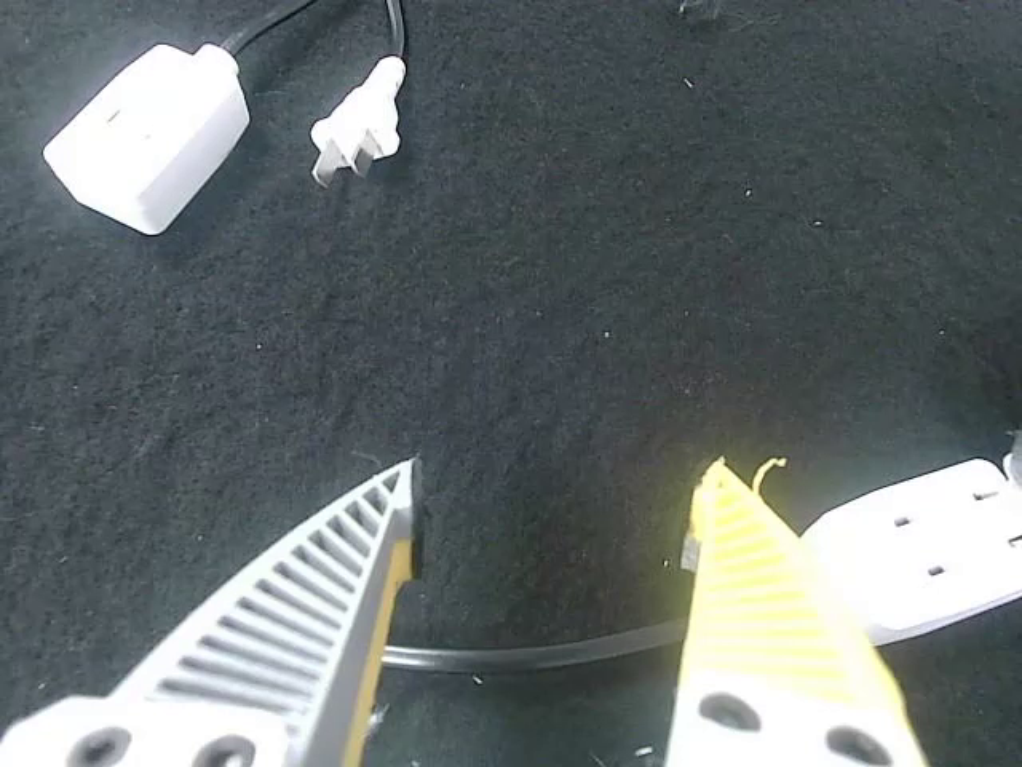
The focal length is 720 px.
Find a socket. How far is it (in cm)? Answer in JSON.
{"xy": [926, 544], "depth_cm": 16.0}
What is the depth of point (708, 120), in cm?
23.6
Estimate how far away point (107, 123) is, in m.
0.188
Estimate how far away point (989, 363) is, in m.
0.203
